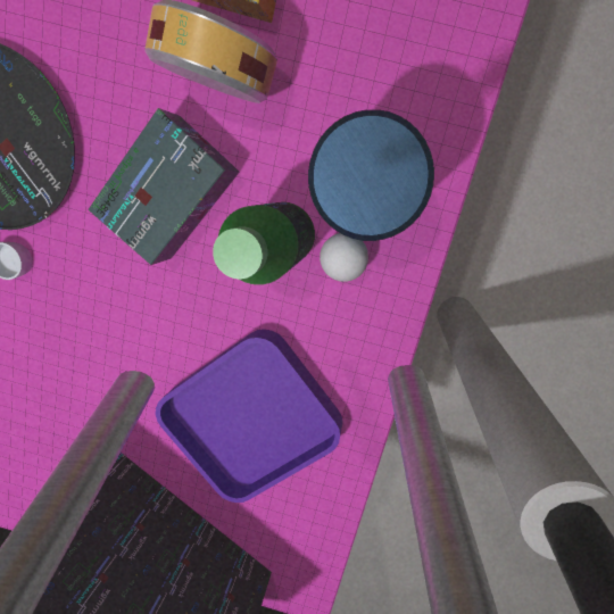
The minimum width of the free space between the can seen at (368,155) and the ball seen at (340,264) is 0.8 centimeters.
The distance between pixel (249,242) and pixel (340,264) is 9.8 centimeters.
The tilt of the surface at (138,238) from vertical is 90 deg.
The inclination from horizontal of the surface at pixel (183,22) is 5 deg.
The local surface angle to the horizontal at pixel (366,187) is 0 deg.
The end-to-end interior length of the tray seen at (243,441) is 13.5 centimeters.
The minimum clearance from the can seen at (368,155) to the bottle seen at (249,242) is 2.5 centimeters.
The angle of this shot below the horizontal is 72 deg.
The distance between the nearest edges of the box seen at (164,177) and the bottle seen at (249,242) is 3.5 centimeters.
